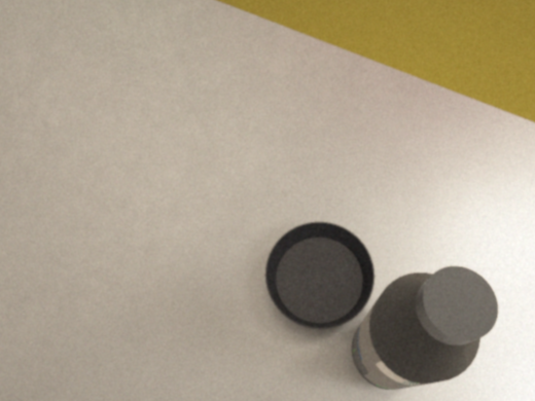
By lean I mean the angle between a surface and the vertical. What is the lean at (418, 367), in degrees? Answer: 22°.
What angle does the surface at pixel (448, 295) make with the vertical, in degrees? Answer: 90°.
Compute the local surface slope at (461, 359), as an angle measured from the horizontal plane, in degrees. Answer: 68°.
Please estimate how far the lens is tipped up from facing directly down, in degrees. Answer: 26°.
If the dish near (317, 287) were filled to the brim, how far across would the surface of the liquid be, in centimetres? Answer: 8.4 centimetres.
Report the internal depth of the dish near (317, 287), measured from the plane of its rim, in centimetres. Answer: 1.8 centimetres.
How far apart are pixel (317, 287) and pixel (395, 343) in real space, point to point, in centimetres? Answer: 14.7 centimetres.
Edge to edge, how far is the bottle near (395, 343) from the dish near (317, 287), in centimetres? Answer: 0.5 centimetres.
